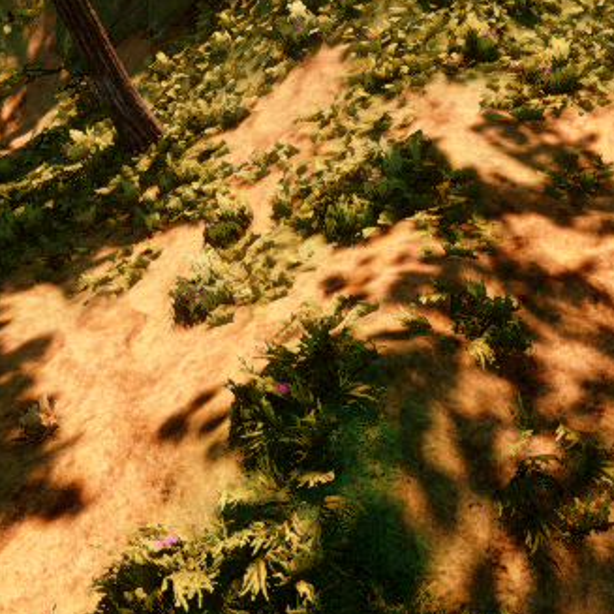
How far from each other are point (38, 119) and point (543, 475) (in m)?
12.1

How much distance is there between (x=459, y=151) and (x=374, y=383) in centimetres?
360

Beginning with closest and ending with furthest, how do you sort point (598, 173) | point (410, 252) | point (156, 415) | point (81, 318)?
1. point (156, 415)
2. point (410, 252)
3. point (598, 173)
4. point (81, 318)

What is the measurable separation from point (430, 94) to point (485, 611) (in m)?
6.07

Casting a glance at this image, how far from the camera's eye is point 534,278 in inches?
187

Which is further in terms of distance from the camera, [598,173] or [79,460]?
[598,173]

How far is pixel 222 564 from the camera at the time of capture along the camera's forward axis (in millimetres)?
3380

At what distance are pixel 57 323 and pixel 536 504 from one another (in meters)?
5.05

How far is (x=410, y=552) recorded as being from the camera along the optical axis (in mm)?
3313

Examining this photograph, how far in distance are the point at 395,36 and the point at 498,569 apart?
721 centimetres

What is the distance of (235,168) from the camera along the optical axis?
8069 mm

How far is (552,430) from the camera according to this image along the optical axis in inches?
146

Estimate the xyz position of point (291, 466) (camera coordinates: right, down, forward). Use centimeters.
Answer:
(-7, 91, 353)

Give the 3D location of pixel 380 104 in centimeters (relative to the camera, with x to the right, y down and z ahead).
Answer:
(97, -265, 763)

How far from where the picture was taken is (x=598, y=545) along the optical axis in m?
3.37

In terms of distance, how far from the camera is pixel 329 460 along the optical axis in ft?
11.4

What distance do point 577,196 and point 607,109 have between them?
188cm

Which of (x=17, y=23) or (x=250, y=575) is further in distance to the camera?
(x=17, y=23)

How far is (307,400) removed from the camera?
3528mm

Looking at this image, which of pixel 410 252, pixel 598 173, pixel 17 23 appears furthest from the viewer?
pixel 17 23

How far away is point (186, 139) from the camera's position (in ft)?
30.8

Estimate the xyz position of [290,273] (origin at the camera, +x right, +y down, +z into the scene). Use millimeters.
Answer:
(-136, -330, 5656)

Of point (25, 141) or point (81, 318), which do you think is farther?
point (25, 141)
